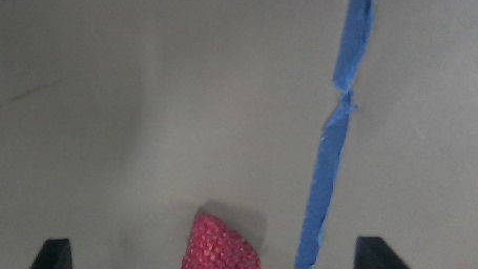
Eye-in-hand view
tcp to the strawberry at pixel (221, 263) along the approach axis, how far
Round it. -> approximately 2 cm
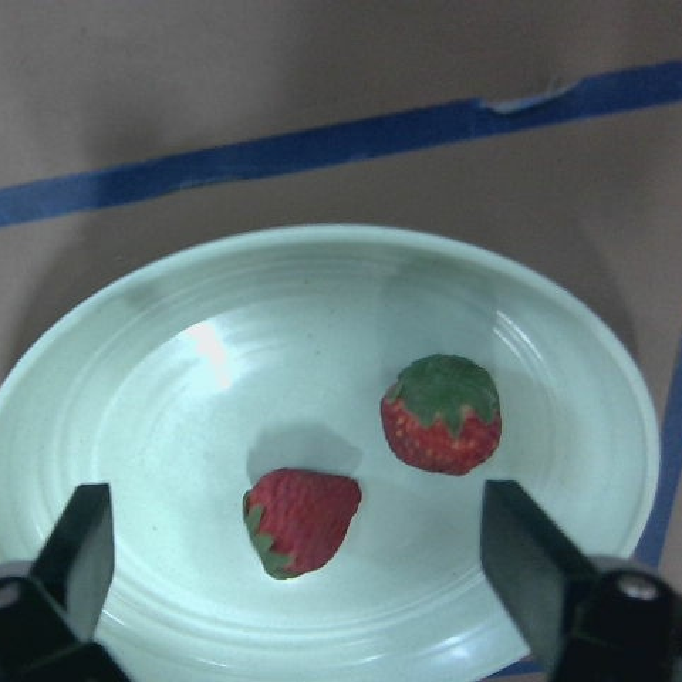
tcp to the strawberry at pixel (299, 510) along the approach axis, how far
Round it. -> approximately 4 cm
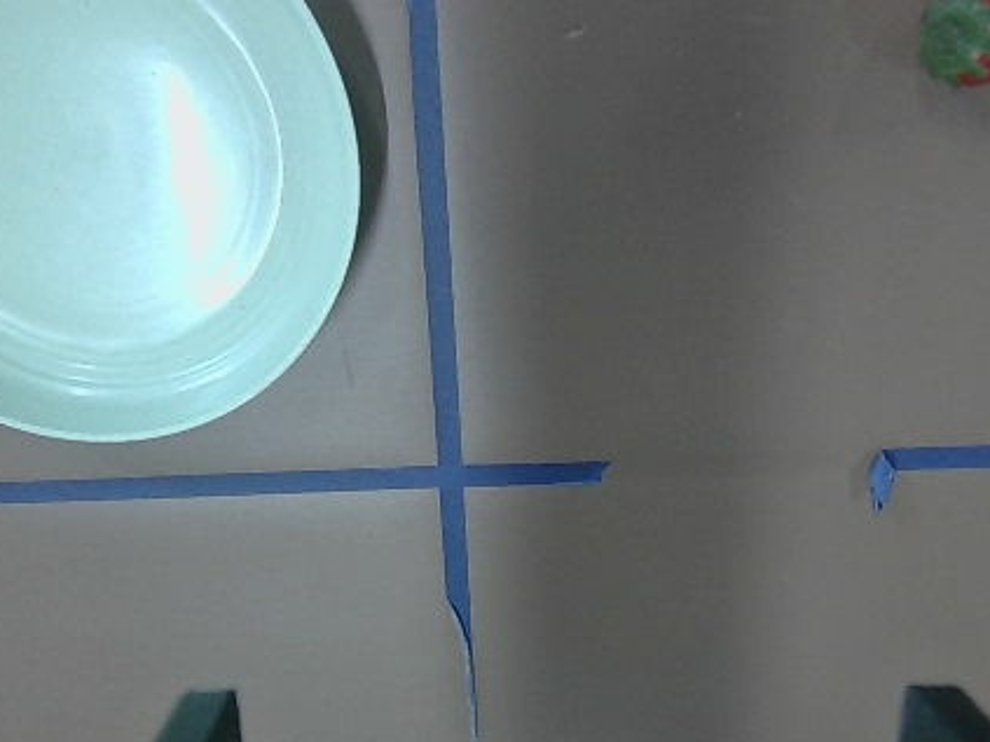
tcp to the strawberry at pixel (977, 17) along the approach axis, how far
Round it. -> approximately 21 cm
